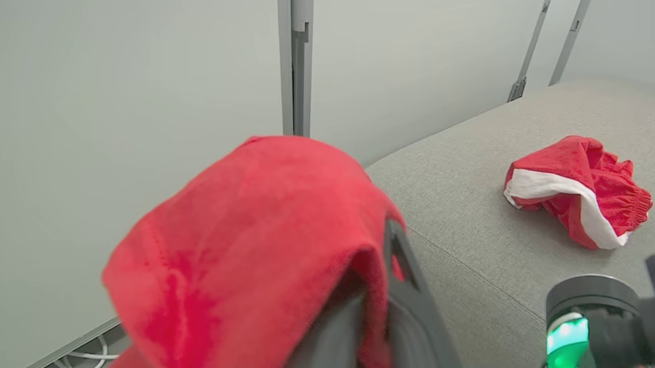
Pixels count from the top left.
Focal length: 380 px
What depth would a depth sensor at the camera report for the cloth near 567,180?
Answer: 42.0 cm
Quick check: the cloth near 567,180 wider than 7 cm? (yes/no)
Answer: Yes
